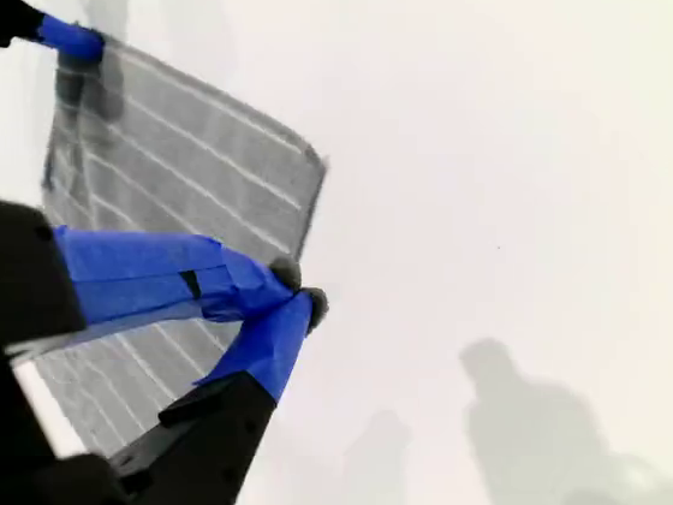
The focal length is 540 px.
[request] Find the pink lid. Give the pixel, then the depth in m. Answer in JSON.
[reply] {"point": null, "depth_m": null}
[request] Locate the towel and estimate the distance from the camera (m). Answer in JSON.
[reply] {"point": [186, 160], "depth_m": 0.379}
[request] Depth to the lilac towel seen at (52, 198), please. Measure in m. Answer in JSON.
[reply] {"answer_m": null}
